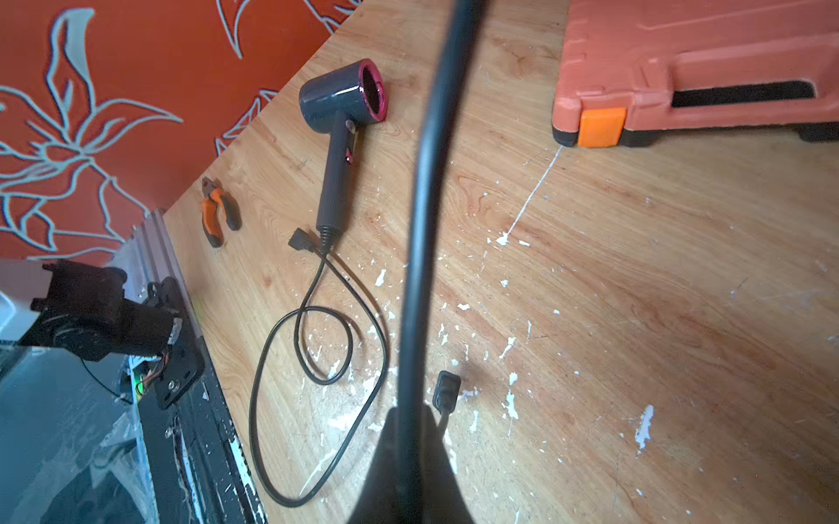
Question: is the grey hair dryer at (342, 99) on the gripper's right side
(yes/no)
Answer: no

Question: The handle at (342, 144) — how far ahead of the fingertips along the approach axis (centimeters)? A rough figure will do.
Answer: 36 centimeters

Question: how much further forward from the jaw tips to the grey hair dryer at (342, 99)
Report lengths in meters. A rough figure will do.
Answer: 0.39 meters

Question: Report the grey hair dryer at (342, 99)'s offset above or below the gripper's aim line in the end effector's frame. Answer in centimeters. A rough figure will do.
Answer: 9 centimeters up

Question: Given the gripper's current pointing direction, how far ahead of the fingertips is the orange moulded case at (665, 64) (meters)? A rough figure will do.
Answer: 0.23 meters

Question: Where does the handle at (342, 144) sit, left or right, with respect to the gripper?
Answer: left

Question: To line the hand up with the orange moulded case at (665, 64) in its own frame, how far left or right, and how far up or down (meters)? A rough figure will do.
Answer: 0.21 meters right / 0.11 meters up

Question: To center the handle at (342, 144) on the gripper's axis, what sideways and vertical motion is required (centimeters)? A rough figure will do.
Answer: 10 centimeters left / 4 centimeters up

